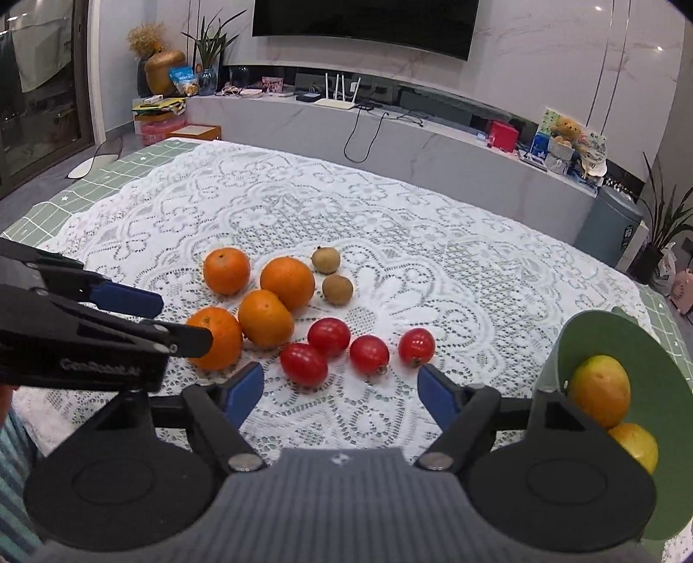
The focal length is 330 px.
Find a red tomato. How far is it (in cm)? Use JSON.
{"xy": [330, 335], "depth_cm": 23.6}
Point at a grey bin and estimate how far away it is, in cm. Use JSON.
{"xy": [612, 221], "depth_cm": 98.6}
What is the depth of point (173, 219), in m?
0.370
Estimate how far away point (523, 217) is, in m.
1.371
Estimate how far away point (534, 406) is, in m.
0.073
